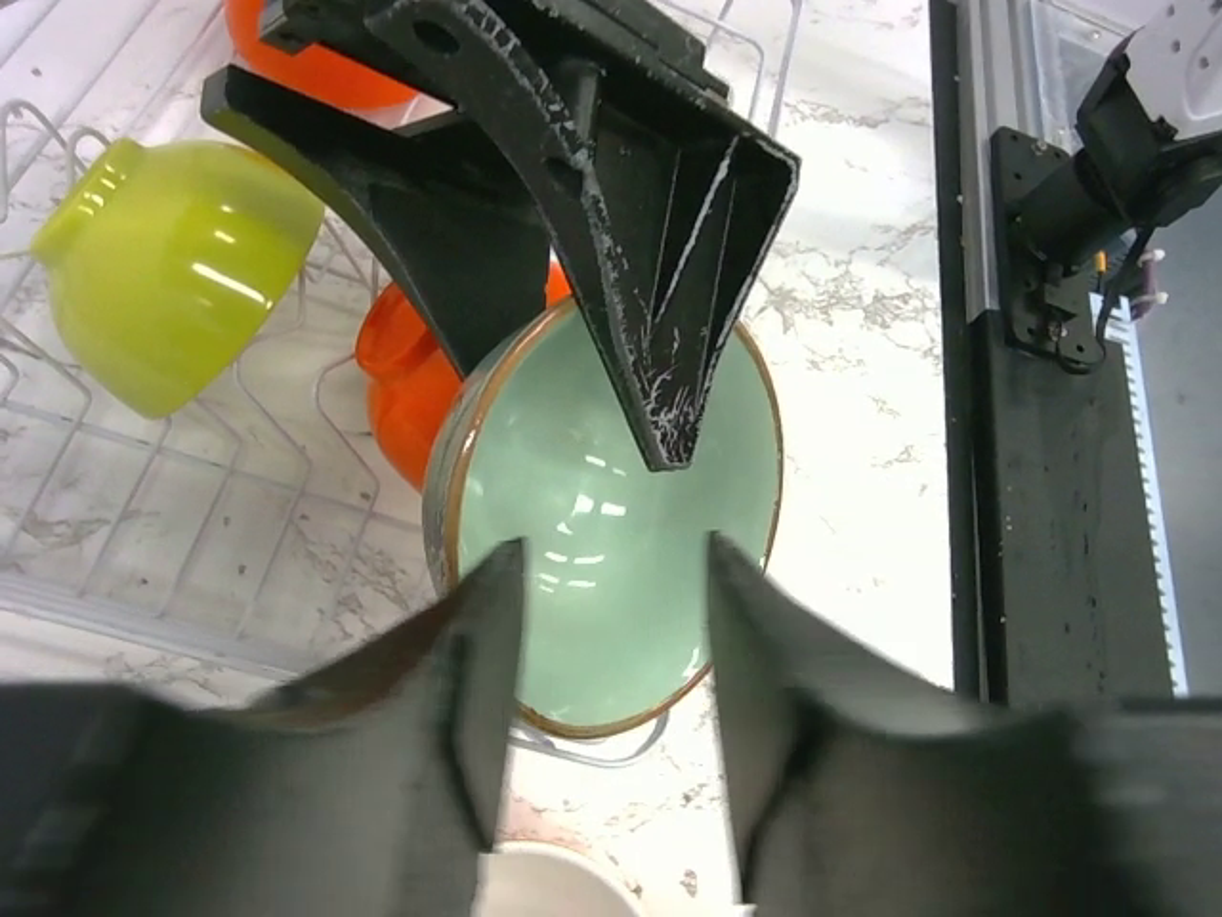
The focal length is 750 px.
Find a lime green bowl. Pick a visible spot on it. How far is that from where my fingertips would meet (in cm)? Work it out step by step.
Where the fingertips would meet: at (613, 554), depth ≈ 14.9 cm
Lime green bowl: at (172, 268), depth ≈ 24.7 cm
Forward = object depth - fingertip depth = 24.7 - 14.9 = 9.8 cm
Right of the fingertips ≈ -14.8 cm
Down from the fingertips ≈ -8.3 cm
Straight-line distance = √(forward² + right² + down²) = √(9.8² + (-14.8)² + (-8.3)²) = 19.6 cm
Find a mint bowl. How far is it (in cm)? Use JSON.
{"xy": [611, 516], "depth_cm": 22.0}
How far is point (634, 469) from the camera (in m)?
0.220
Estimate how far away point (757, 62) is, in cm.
53.1
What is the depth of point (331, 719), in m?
0.062
